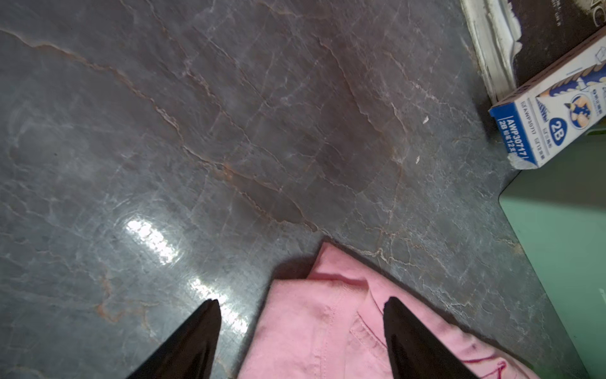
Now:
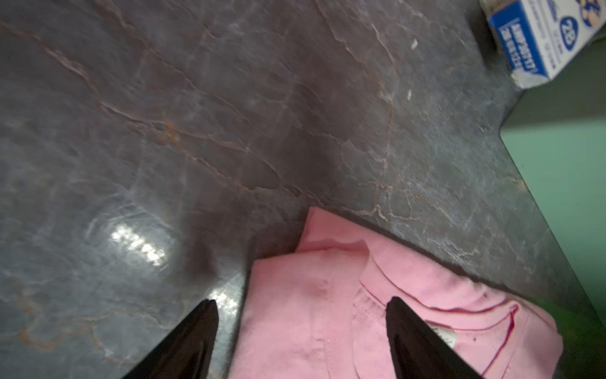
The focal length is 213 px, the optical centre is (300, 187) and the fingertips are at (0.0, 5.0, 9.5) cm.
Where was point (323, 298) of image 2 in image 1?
[325, 322]
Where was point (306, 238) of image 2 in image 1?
[317, 268]
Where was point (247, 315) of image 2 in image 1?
[262, 324]
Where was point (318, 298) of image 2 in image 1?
[321, 321]
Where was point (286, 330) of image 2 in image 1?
[291, 343]
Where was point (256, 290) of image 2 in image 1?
[272, 304]
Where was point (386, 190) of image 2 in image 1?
[389, 237]
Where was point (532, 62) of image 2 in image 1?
[524, 150]
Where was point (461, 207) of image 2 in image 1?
[457, 260]
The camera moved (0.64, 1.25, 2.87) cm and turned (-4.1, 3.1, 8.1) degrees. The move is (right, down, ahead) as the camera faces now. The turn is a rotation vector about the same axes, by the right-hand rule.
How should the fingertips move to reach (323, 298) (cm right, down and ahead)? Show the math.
Match in image 1: (325, 322)
Lens distortion: small
Without the rotation = (325, 322) rotated by (4.1, -3.1, -8.1) degrees = (329, 297)
Shift in x = 329 - 323 = 6 px, too small to triangulate
Depth ≈ 11.6 cm
Right of the camera ≈ 1.2 cm
Down from the camera ≈ 5.7 cm
From the fingertips = (right, down, depth) - fingertips = (1.2, 5.7, 11.6) - (0.0, 5.0, 9.5) = (1.2, 0.7, 2.1) cm
If I closed now, would that point be between the fingertips? no
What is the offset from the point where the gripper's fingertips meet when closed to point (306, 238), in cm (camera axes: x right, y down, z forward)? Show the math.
Match in image 1: (317, 268)
Lens distortion: small, but non-square pixels can throw off triangulation
Depth ≈ 11.8 cm
Right of the camera ≈ 0.3 cm
Down from the camera ≈ 2.6 cm
From the fingertips = (right, down, depth) - fingertips = (0.3, 2.6, 11.8) - (0.0, 5.0, 9.5) = (0.3, -2.4, 2.3) cm
If I closed now, would that point be between the fingertips? no
